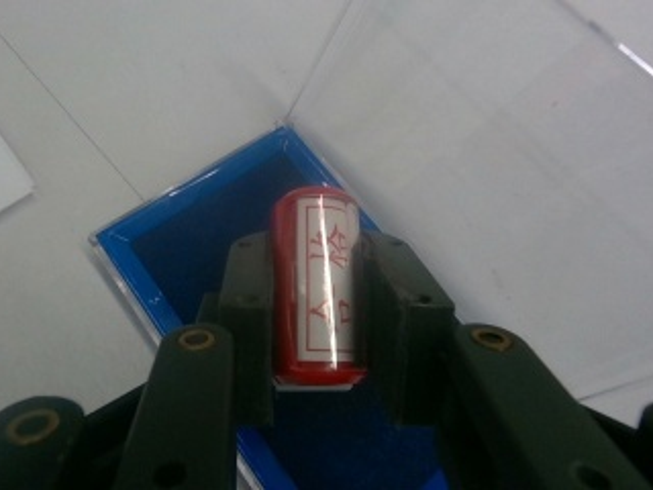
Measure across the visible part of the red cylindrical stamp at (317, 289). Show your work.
True size ≈ 4.1 cm
Edge pixels: (314, 188), (320, 384)
Apparent size = √((320 − 314)² + (384 − 188)²) = 196 px
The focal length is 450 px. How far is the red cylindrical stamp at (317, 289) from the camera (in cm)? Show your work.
Depth = focal length × true size ÷ apparent size = 450 × 4.1 ÷ 196 = 9.4 cm
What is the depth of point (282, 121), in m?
0.193
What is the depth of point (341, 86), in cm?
20.3
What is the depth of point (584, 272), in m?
0.178
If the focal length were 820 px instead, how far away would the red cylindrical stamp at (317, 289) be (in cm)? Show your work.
Depth = focal length × true size ÷ apparent size = 820 × 4.1 ÷ 196 = 17.2 cm
